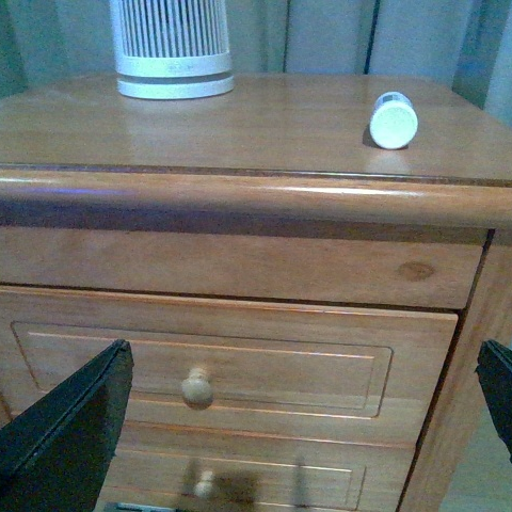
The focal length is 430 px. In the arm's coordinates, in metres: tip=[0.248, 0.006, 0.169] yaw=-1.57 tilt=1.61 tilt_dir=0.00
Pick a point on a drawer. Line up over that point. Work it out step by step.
Drawer: at (205, 352)
Where the gripper would land: (300, 400)
Error right in the picture ≈ -0.058 m
Error up in the picture ≈ 0.172 m
Picture right, in the arm's axes = (cos(yaw), sin(yaw)) = (cos(-1.57), sin(-1.57)) = (0.001, -1.000)
Picture up, in the arm's axes = (-sin(yaw), cos(yaw)) = (1.000, 0.001)
Move = error right × picture right + error up × picture up = -0.058 × (0.001, -1.000) + 0.172 × (1.000, 0.001) = (0.172, 0.058) m
Target = tip + move = (0.248, 0.006) + (0.172, 0.058) = (0.420, 0.064) m
Distance to move = √(0.172² + 0.058²) = 0.182 m
Lined up before the move (within 0.02 m)? 0.182 ≥ 0.02, so no
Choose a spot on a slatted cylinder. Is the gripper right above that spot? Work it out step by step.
Slatted cylinder: at (172, 47)
Where the gripper would land: (300, 400)
Error right in the picture ≈ -0.101 m
Error up in the picture ≈ 0.384 m
Picture right, in the arm's axes = (cos(yaw), sin(yaw)) = (cos(-1.57), sin(-1.57)) = (0.001, -1.000)
Picture up, in the arm's axes = (-sin(yaw), cos(yaw)) = (1.000, 0.001)
Move = error right × picture right + error up × picture up = -0.101 × (0.001, -1.000) + 0.384 × (1.000, 0.001) = (0.384, 0.101) m
Target = tip + move = (0.248, 0.006) + (0.384, 0.101) = (0.632, 0.107) m
Distance to move = √(0.384² + 0.101²) = 0.397 m
Lined up (within 0.02 m)? 0.397 ≥ 0.02, so no
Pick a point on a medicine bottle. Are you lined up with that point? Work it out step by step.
Medicine bottle: at (394, 120)
Where the gripper would land: (300, 400)
Error right in the picture ≈ 0.073 m
Error up in the picture ≈ 0.202 m
Picture right, in the arm's axes = (cos(yaw), sin(yaw)) = (cos(-1.57), sin(-1.57)) = (0.001, -1.000)
Picture up, in the arm's axes = (-sin(yaw), cos(yaw)) = (1.000, 0.001)
Move = error right × picture right + error up × picture up = 0.073 × (0.001, -1.000) + 0.202 × (1.000, 0.001) = (0.202, -0.073) m
Target = tip + move = (0.248, 0.006) + (0.202, -0.073) = (0.450, -0.067) m
Distance to move = √(0.202² + (-0.073)²) = 0.215 m
Lined up (within 0.02 m)? 0.215 ≥ 0.02, so no
